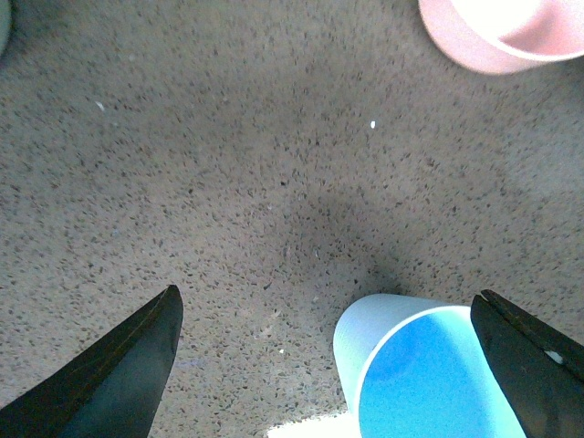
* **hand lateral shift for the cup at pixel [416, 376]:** 6.2 centimeters right.
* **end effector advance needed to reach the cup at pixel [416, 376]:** 5.7 centimeters.
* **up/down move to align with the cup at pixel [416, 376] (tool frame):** 10.8 centimeters down.
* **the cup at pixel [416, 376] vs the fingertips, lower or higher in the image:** Lower.
